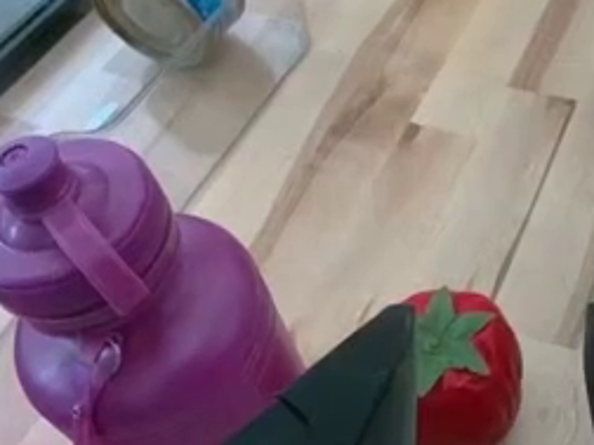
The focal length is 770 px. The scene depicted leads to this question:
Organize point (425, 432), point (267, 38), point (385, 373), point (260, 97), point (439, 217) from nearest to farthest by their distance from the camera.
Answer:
point (385, 373) < point (425, 432) < point (439, 217) < point (260, 97) < point (267, 38)

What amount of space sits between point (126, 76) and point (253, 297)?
0.34m

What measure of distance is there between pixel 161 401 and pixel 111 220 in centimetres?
5.3

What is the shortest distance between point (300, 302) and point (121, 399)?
0.18 meters

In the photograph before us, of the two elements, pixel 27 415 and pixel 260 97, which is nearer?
pixel 27 415

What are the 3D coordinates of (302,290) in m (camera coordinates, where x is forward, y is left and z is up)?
(0.383, -0.004, -0.033)

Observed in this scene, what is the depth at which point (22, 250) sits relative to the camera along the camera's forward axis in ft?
0.62

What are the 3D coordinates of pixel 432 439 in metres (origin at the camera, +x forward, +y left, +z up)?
(0.277, -0.050, -0.079)

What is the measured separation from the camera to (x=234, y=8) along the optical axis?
0.49 meters

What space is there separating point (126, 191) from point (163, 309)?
0.04m

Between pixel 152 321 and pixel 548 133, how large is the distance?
27.5cm

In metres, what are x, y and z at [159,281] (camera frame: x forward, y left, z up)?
(0.198, 0.033, -0.014)

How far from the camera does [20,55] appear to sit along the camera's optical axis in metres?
0.55

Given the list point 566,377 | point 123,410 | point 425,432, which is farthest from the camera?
point 566,377

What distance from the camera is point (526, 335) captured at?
336 mm

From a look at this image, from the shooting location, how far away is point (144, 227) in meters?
0.19

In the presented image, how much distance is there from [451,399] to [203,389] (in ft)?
0.32

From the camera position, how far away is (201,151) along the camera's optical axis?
0.46 m

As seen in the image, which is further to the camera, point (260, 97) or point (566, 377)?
point (260, 97)

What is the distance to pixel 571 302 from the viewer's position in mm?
340

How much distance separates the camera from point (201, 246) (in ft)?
0.73

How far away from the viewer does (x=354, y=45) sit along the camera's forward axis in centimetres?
49.1

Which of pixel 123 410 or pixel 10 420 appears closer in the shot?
pixel 123 410
